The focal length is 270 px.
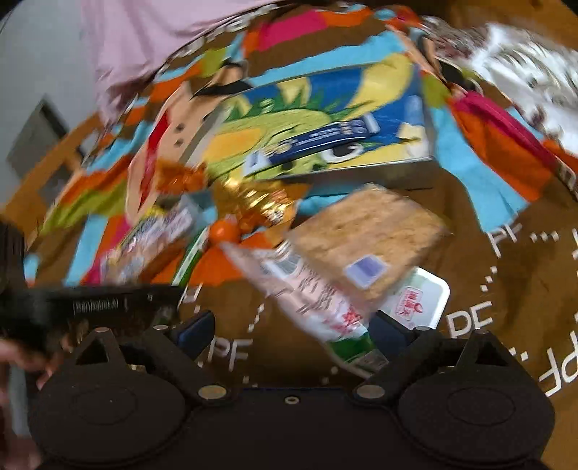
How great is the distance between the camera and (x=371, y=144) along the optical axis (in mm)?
272

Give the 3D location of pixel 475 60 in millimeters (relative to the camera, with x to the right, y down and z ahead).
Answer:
(279, -288, 262)

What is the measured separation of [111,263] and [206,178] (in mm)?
174

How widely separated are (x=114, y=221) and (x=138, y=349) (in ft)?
1.309

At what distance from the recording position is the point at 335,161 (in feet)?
0.922

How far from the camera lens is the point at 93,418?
0.036 m

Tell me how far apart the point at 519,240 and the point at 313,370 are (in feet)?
0.523

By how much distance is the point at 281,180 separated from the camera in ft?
0.803

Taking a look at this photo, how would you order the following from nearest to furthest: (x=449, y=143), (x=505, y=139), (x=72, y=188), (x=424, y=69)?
(x=505, y=139) < (x=449, y=143) < (x=424, y=69) < (x=72, y=188)

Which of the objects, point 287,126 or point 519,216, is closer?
point 519,216

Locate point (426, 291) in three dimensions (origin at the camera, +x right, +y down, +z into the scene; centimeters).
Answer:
(8.1, 2.6, 14.8)

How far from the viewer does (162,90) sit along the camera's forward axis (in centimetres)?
49.6

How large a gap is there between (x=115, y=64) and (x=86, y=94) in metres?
0.559

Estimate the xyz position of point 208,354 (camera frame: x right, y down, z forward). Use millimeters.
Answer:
(-63, 79, 185)

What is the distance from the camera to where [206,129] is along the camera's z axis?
430 millimetres

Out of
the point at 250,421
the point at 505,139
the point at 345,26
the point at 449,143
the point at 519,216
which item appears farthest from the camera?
the point at 345,26

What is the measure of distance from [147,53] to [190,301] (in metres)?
0.908

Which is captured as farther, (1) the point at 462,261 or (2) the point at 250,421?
(1) the point at 462,261

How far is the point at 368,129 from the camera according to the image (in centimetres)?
28.1

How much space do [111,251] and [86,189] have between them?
0.713 ft

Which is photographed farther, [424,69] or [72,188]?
[72,188]

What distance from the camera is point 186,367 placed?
0.064 metres

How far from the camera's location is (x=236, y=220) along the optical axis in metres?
0.268
